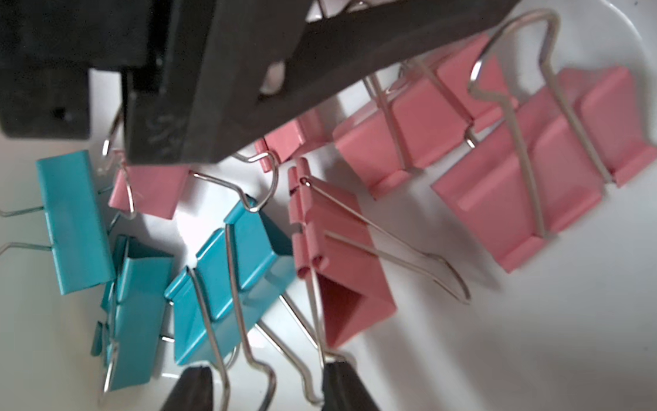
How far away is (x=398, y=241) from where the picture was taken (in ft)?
0.47

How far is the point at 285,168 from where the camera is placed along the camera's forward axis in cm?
14.8

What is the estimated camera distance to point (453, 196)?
0.399ft

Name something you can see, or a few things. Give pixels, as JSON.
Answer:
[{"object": "tilted pink clip", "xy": [347, 276]}]

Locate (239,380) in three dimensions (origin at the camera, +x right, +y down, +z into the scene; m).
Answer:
(-0.035, 0.063, 0.154)

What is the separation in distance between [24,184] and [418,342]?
15.3 cm

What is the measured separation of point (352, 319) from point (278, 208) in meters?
0.06

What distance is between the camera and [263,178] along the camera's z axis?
15.1cm

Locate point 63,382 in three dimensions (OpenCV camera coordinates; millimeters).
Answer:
(-104, 65, 144)

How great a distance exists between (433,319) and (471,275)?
0.059 ft

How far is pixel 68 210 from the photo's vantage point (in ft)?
0.45

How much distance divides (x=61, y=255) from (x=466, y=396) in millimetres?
148

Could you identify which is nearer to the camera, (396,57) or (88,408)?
(396,57)

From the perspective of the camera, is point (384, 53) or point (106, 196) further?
point (106, 196)

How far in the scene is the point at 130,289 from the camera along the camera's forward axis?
13.9 cm

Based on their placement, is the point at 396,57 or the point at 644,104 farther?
the point at 644,104

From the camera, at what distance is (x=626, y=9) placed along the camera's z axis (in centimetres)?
13.1

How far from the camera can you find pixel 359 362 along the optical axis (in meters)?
0.15
